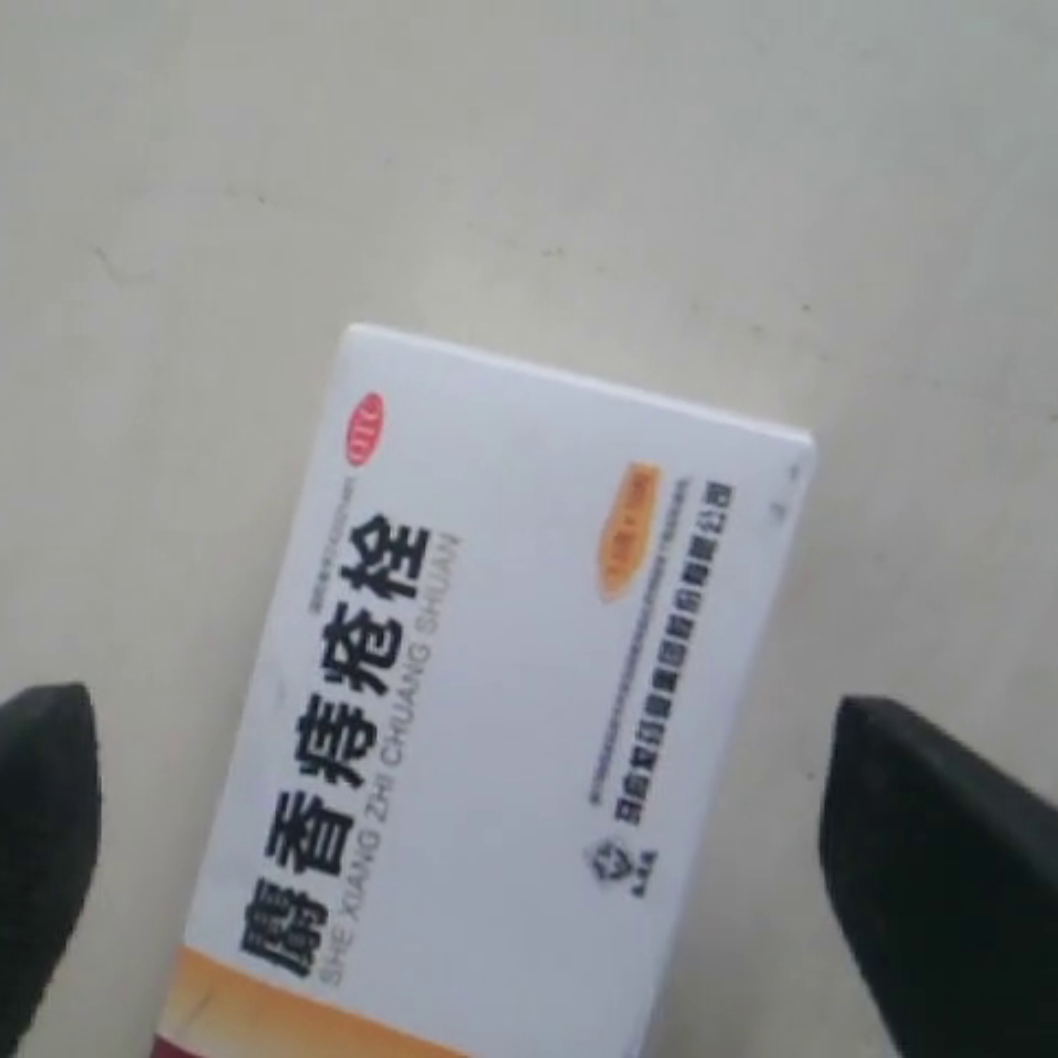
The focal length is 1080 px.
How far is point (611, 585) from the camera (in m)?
0.132
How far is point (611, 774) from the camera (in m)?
0.131
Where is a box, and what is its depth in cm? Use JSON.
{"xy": [534, 563], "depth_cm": 13.4}
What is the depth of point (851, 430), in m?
0.156
